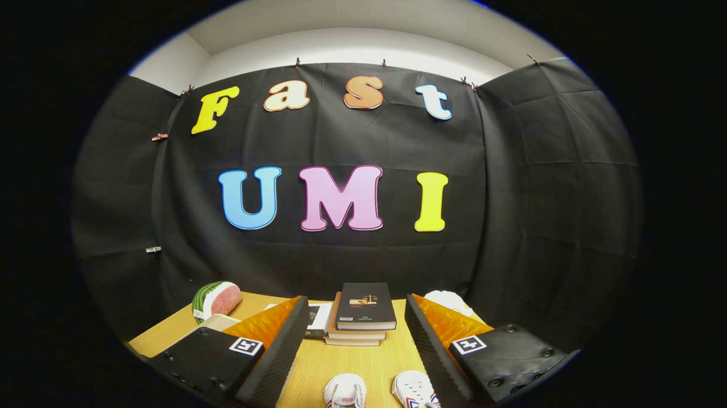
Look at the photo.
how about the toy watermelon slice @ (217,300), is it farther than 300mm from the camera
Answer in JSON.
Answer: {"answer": true}
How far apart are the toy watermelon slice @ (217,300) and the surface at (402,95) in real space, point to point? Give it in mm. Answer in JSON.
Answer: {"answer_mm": 1303}
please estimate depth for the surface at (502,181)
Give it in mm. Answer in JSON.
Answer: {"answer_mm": 838}
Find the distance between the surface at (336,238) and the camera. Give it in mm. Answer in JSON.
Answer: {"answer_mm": 850}
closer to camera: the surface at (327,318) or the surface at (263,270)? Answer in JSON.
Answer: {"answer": "surface at (327,318)"}
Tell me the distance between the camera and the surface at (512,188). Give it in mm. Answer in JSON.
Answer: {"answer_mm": 781}
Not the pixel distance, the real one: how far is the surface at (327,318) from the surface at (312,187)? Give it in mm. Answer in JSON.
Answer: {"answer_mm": 594}
